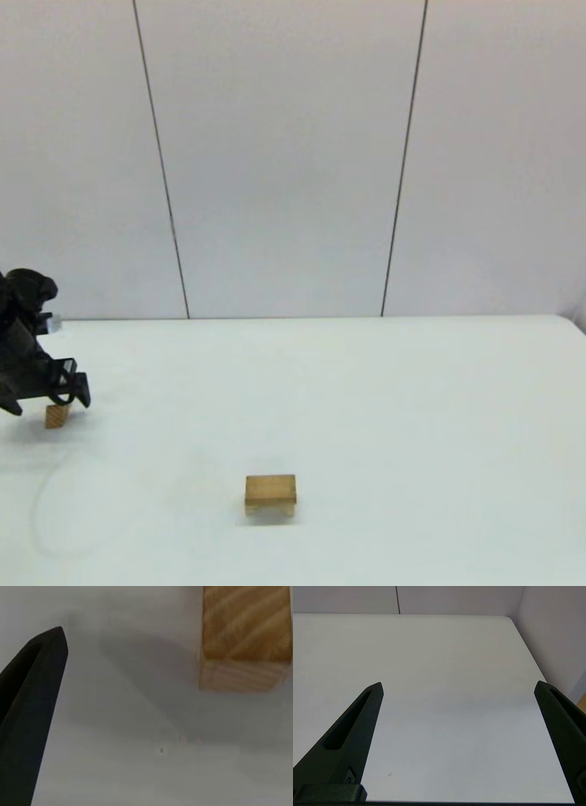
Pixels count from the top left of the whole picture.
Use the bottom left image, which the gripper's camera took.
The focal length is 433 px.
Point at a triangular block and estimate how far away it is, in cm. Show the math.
Location: (245, 618)
Endpoints: (201, 619), (292, 623)
Size in pixels = sqrt((292 - 201)^2 + (623 - 619)^2) = 91 px
True size: about 2.5 cm
Distance = focal length * true size / size in pixels = 433 * 2.5 / 91 = 11.9 cm
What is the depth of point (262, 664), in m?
0.118
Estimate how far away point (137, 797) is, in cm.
17.5
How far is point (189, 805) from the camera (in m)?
0.177
